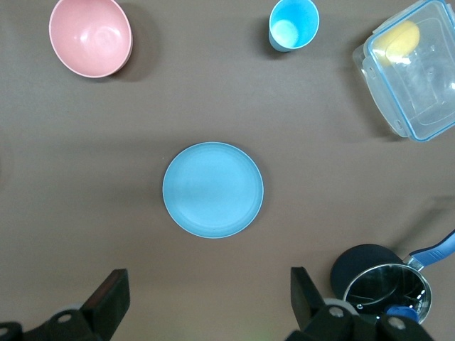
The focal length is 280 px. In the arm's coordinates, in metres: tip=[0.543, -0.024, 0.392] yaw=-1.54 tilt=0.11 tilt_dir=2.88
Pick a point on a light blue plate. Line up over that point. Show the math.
Light blue plate: pixel (212, 190)
Going straight down, the gripper lands at: (227, 158)
Gap right in the image ~ -0.032 m
Gap up in the image ~ -0.063 m
Image right, in the arm's axes = (cos(yaw), sin(yaw)) = (cos(-1.54), sin(-1.54)) = (0.031, -1.000)
Image up, in the arm's axes = (-sin(yaw), cos(yaw)) = (1.000, 0.031)
Move = gap right * image right + gap up * image up = -0.032 * (0.031, -1.000) + (-0.063) * (1.000, 0.031) = (-0.064, 0.030) m
New position = tip + move = (0.543, -0.024) + (-0.064, 0.030) = (0.479, 0.006) m
Length of the move = sqrt((-0.064)**2 + 0.030**2) = 0.071 m
Already lined up (within 0.02 m)? 0.071 >= 0.02, so no
